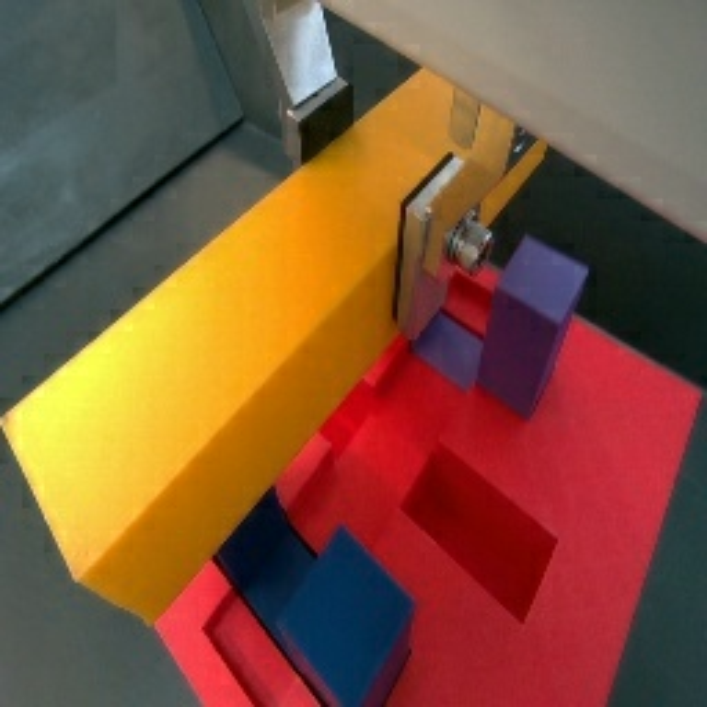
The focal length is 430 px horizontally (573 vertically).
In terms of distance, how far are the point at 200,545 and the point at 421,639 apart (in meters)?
0.109

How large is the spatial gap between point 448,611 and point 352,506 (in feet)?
0.191

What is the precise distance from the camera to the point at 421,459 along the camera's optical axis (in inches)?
8.77

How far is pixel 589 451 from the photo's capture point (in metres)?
0.206

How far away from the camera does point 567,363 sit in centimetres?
23.2

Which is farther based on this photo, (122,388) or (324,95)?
(324,95)

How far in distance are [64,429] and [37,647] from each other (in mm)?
214

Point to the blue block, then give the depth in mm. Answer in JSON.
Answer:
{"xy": [327, 603], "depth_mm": 128}

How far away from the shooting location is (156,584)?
9.4 cm

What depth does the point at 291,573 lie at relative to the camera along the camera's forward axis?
19.8cm

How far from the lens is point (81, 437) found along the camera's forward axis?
0.085m

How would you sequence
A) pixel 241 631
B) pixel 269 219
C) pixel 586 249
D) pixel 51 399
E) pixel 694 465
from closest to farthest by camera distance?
pixel 51 399
pixel 269 219
pixel 241 631
pixel 694 465
pixel 586 249

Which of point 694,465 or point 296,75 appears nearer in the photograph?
point 296,75

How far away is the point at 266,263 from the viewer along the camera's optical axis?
0.109 metres

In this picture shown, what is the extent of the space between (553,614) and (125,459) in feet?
0.552

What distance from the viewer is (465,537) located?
23.4cm

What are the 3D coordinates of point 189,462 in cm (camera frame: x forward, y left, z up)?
(8.4, 3.1, -1.6)

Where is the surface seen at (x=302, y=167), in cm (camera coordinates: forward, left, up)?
(12.8, 1.3, 4.2)
